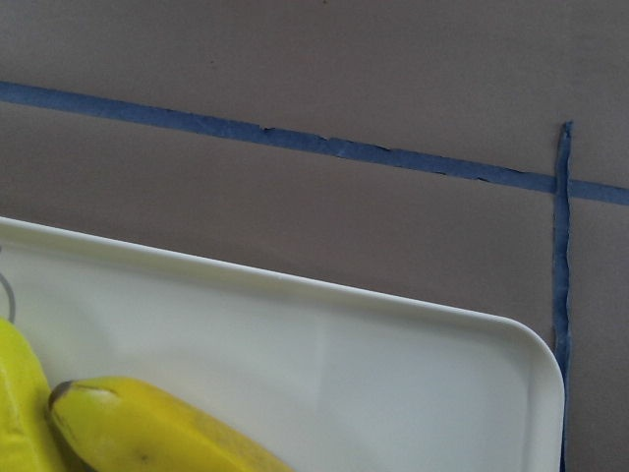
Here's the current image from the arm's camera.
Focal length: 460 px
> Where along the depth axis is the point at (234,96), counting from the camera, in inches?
approximately 9.1 in
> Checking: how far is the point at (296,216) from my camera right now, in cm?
approximately 22.6 cm
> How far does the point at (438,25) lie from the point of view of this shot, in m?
approximately 0.258 m
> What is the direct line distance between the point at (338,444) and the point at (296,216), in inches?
approximately 4.2 in
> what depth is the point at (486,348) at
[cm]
approximately 22.4 cm
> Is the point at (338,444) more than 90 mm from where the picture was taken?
yes
